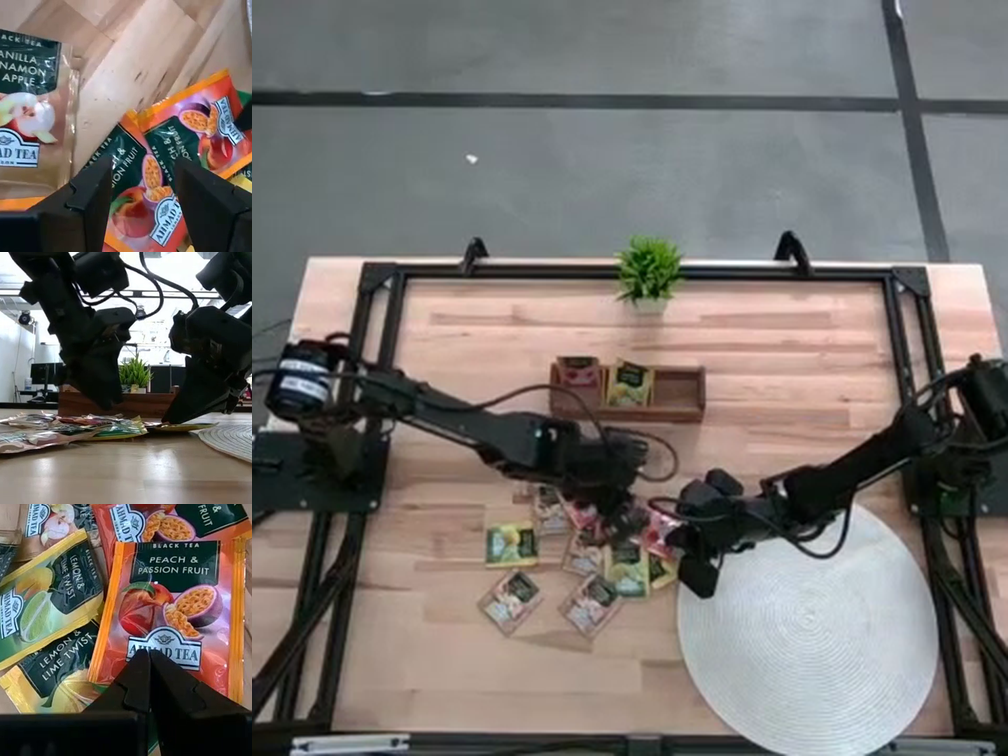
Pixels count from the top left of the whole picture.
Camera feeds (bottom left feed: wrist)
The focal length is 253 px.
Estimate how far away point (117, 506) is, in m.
0.129
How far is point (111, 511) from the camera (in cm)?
12.9
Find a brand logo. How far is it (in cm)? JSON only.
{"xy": [161, 641], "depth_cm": 9.8}
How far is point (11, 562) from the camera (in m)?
0.139
